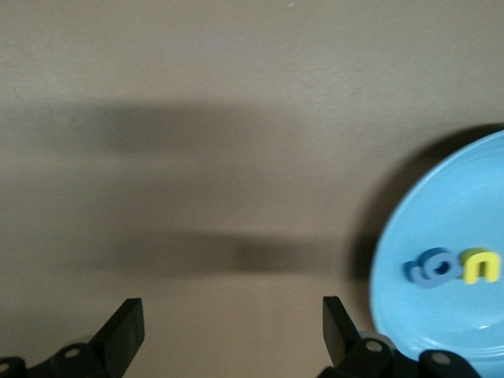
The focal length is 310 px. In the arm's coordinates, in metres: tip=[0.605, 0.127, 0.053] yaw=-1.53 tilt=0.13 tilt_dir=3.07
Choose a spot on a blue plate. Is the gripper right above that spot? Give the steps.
Blue plate: pixel (452, 210)
Spot straight below the gripper: (239, 254)
Gap right in the image ~ 0.146 m
Gap up in the image ~ 0.033 m
Image right, in the arm's axes = (cos(yaw), sin(yaw)) = (cos(-1.53), sin(-1.53)) = (0.041, -0.999)
Image up, in the arm's axes = (-sin(yaw), cos(yaw)) = (0.999, 0.041)
Move = gap right * image right + gap up * image up = 0.146 * (0.041, -0.999) + 0.033 * (0.999, 0.041) = (0.039, -0.145) m
New position = tip + move = (0.605, 0.127) + (0.039, -0.145) = (0.644, -0.018) m
Distance to move = sqrt(0.039**2 + (-0.145)**2) = 0.150 m
Lined up (within 0.02 m)? 0.150 >= 0.02, so no
